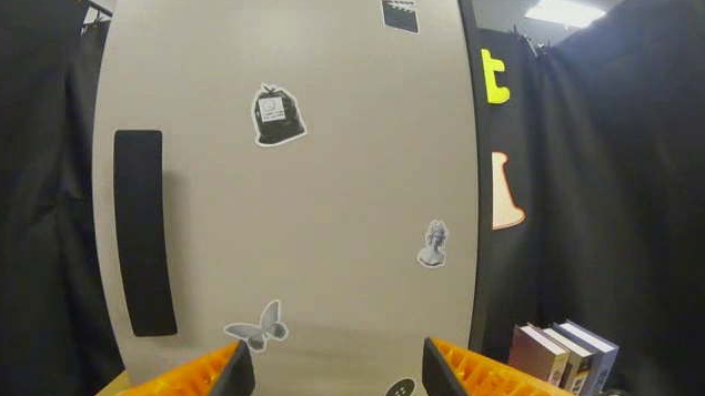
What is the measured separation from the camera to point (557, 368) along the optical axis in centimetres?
45.2

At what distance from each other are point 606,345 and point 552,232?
69.6cm

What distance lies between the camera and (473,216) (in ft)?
1.199

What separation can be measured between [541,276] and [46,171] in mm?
1643

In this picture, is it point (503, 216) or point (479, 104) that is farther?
point (503, 216)

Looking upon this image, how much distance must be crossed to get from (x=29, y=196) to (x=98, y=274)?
36.8 centimetres

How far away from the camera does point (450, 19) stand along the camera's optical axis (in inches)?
13.65

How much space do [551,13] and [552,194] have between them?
273.4cm

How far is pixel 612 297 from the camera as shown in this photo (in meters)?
0.816

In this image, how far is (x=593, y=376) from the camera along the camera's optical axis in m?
0.417

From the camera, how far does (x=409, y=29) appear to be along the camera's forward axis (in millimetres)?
316

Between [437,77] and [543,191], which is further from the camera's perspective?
[543,191]

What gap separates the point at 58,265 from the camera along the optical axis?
0.717 m

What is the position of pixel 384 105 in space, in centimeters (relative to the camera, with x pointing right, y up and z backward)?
(2.9, 9.3, -30.3)

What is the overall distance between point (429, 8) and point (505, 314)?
1044 mm

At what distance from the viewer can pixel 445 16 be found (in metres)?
0.344

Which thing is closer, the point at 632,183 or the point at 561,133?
the point at 632,183

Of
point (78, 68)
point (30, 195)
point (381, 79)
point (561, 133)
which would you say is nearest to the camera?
point (381, 79)

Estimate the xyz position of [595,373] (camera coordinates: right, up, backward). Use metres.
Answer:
(0.411, -0.335, -0.416)

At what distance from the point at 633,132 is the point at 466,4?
0.834 metres

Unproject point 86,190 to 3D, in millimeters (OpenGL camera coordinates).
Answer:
(-781, 19, -822)

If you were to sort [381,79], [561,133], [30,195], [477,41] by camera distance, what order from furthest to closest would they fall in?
[561,133] > [30,195] > [477,41] > [381,79]

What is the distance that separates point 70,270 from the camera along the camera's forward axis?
73.3 cm
